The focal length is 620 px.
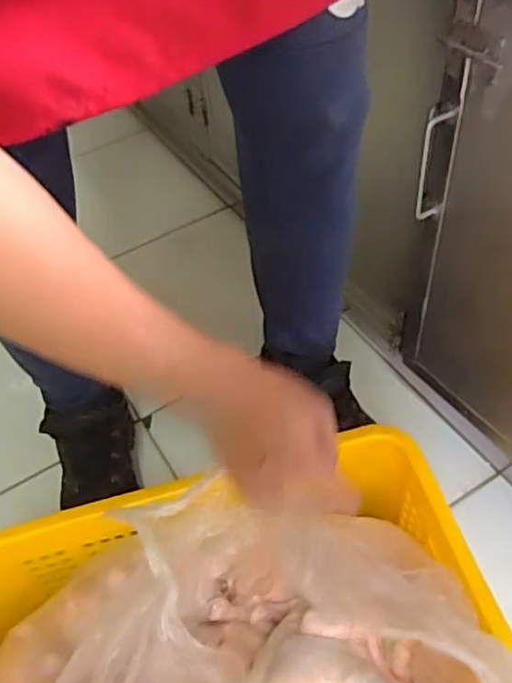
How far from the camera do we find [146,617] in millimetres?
524

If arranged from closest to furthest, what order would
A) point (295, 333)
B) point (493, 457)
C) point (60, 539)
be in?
point (60, 539)
point (295, 333)
point (493, 457)

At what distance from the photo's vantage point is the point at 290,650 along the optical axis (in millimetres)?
516

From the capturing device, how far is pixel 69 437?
81.8cm

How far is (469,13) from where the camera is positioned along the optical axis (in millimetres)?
528

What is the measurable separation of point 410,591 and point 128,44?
1.485 feet

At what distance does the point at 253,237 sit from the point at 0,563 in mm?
441

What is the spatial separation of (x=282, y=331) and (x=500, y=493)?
1.325ft

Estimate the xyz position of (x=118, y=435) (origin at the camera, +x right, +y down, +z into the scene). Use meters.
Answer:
(-0.189, 0.135, 0.858)

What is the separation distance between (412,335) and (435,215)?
21.2 centimetres

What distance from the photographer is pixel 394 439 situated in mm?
636

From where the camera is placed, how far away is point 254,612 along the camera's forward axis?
619 millimetres

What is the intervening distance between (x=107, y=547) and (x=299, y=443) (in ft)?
1.044

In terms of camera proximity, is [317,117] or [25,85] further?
[317,117]

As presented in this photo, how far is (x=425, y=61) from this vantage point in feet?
2.129

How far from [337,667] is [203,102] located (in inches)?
39.14

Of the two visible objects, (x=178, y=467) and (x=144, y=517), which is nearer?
(x=144, y=517)

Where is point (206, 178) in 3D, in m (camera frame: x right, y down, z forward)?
(-0.099, -0.331, 1.318)

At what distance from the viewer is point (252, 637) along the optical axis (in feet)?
2.002

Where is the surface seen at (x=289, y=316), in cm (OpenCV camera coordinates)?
(4.3, -2.6, 75.1)

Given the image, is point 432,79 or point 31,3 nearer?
point 31,3

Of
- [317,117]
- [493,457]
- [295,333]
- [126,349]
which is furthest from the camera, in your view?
[493,457]

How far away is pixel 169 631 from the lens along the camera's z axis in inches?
20.29
